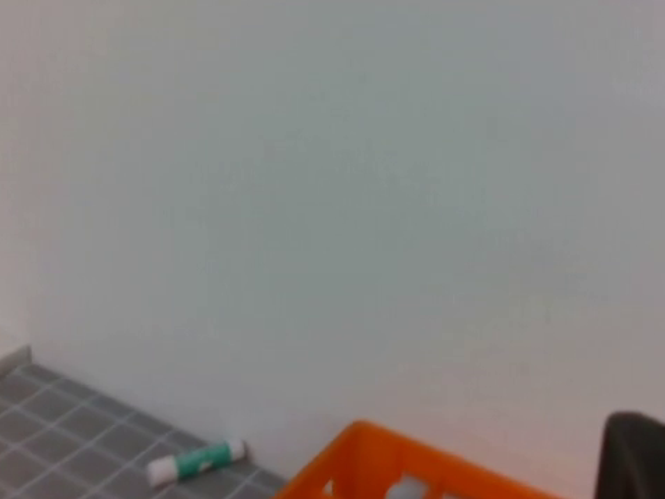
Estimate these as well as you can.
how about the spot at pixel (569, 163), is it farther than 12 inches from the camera yes
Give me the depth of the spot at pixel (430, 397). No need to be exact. approximately 25 inches
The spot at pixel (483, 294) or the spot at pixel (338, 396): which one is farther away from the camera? the spot at pixel (338, 396)
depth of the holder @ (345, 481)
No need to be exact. approximately 23 inches
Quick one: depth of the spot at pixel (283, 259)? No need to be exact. approximately 26 inches
